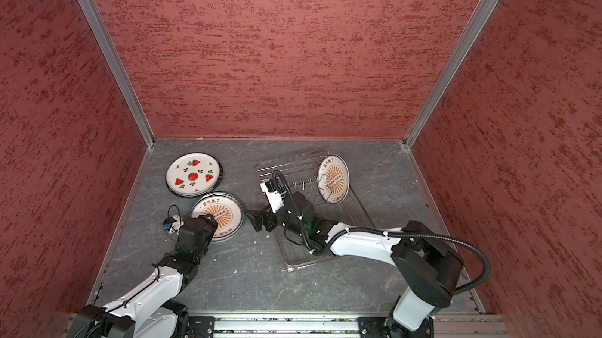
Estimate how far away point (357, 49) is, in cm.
94.8
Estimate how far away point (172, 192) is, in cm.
102.6
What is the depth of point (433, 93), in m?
1.071
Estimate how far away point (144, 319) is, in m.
0.507
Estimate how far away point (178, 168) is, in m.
1.100
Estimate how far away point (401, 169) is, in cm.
115.8
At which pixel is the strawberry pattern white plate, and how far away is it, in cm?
(190, 174), 107.9 cm
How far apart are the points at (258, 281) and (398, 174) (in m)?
0.726
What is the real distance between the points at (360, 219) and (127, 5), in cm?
101.6
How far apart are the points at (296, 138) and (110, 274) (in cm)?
90.2
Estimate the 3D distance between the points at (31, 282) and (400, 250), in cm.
82.1
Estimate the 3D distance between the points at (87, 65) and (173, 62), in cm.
27.0
